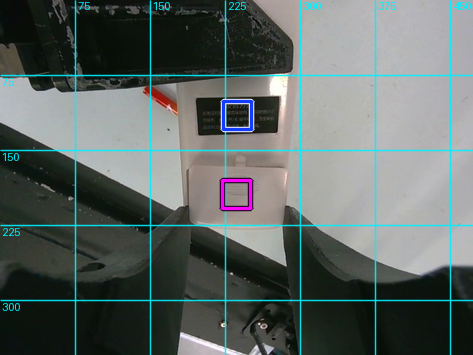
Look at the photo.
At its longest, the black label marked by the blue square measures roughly 37 millimetres.
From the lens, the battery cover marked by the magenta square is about 146 millimetres away.
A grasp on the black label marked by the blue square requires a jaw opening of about 17 millimetres.
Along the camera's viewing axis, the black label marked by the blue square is 132 millimetres out.
